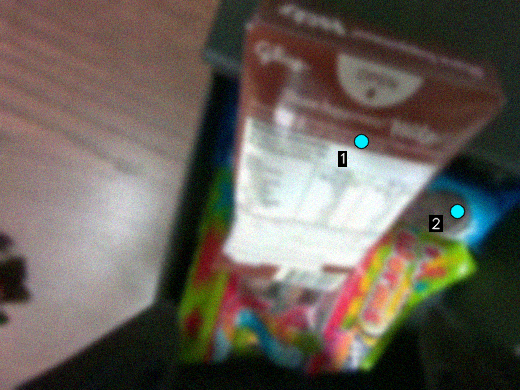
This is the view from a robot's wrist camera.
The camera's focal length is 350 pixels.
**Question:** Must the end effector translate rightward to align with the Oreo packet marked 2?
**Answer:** yes

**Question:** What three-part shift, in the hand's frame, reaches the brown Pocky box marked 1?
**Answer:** 0.8 in right, 1.5 in up and 1.4 in forward

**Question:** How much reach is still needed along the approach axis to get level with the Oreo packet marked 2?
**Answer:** 4.0 in

